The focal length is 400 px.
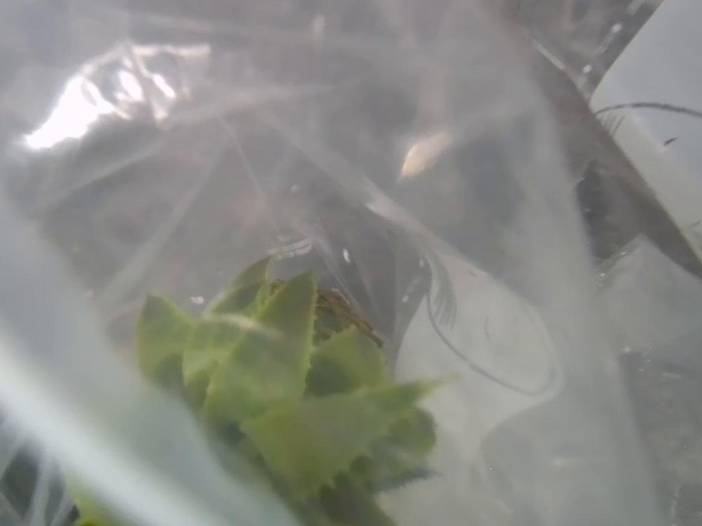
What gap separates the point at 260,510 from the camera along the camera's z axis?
0.07 metres

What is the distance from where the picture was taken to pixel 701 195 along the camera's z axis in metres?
0.22

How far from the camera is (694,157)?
0.21m

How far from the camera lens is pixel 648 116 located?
0.22 metres

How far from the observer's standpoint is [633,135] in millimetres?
224

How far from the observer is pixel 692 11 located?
0.21 metres

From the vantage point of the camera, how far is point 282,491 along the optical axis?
7.7 cm

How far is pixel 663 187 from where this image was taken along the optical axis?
223 millimetres

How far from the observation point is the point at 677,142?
0.22m

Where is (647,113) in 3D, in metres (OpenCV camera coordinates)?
(0.130, -0.064, 0.220)
